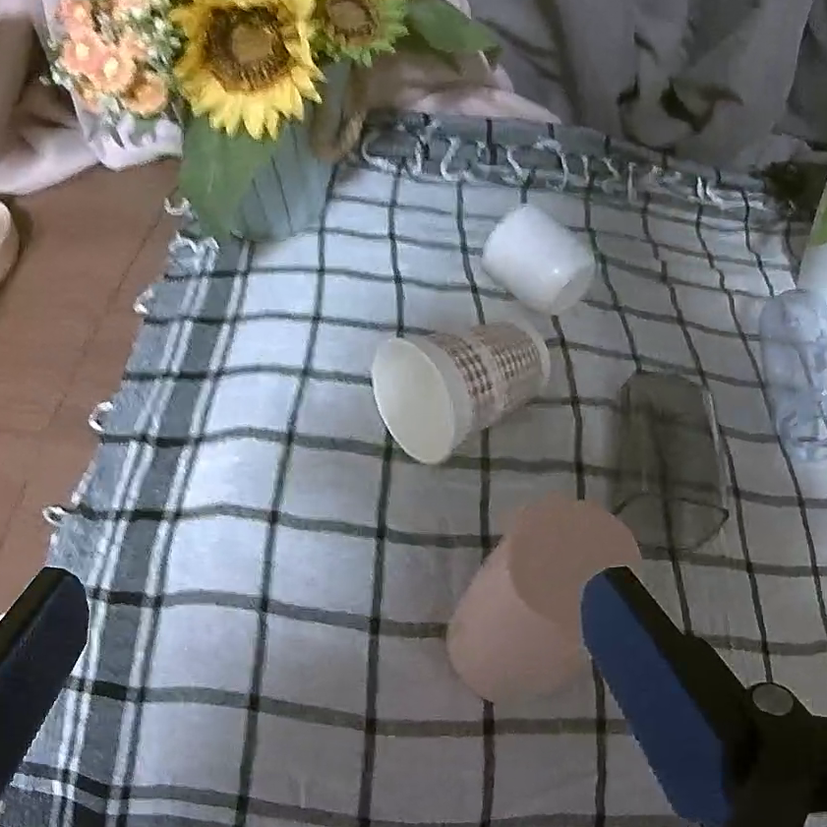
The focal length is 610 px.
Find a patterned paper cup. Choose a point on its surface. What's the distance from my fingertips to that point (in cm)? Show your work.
Where the fingertips would meet: at (332, 558), depth ≈ 13.1 cm
Patterned paper cup: at (460, 383), depth ≈ 31.3 cm
Forward = object depth - fingertip depth = 31.3 - 13.1 = 18.2 cm
Right of the fingertips ≈ 6.7 cm
Down from the fingertips ≈ -4.4 cm
Straight-line distance = √(forward² + right² + down²) = √(18.2² + 6.7² + (-4.4)²) = 19.9 cm
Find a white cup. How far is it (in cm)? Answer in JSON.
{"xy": [539, 256], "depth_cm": 39.9}
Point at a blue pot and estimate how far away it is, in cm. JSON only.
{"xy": [287, 188], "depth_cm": 45.3}
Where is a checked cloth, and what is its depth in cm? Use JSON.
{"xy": [244, 620], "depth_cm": 30.3}
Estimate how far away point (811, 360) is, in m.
0.32
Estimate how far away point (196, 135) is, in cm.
36.3
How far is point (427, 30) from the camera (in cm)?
40.2
